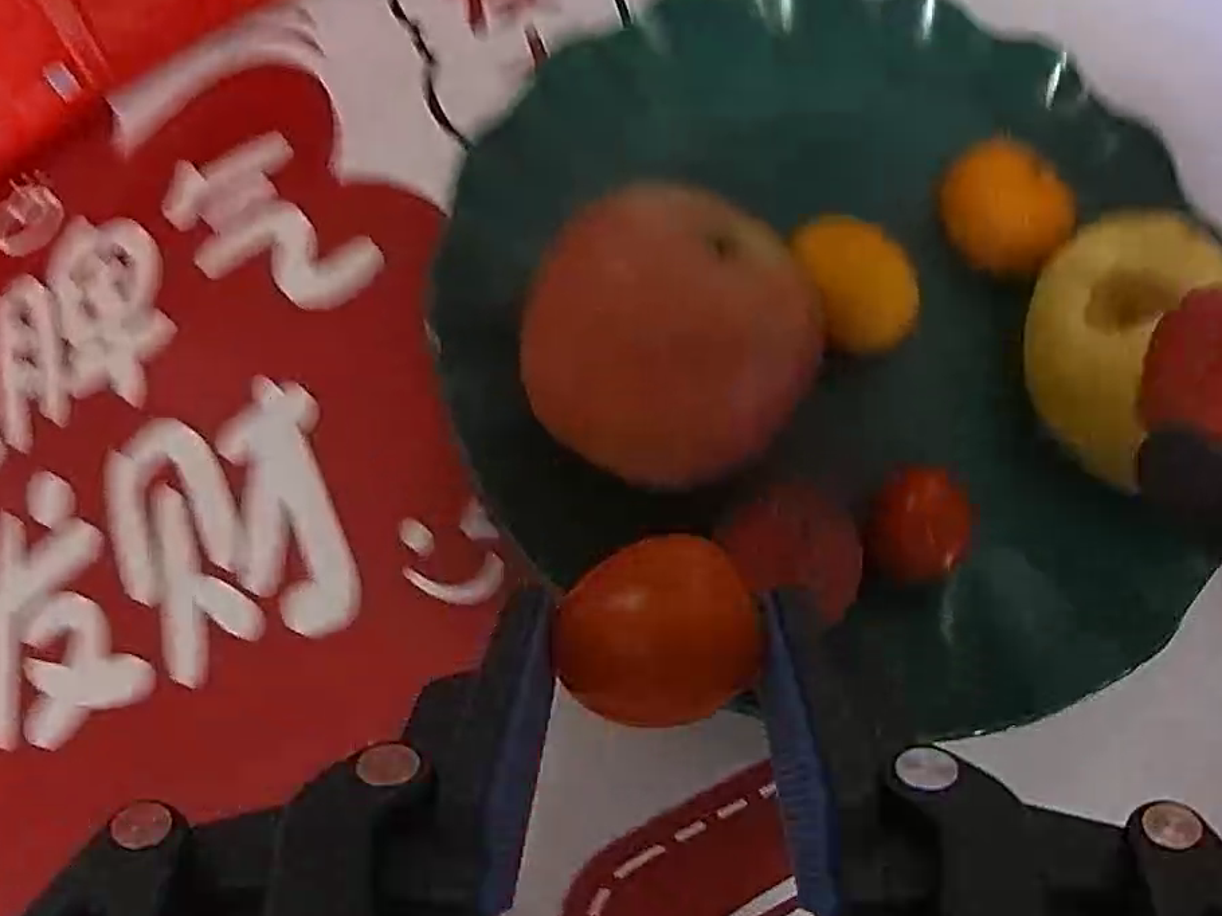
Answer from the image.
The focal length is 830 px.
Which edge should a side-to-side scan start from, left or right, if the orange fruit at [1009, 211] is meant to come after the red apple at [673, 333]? left
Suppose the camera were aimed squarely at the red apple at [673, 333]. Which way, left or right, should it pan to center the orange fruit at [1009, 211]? right
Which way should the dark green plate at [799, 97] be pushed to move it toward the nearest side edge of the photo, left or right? right
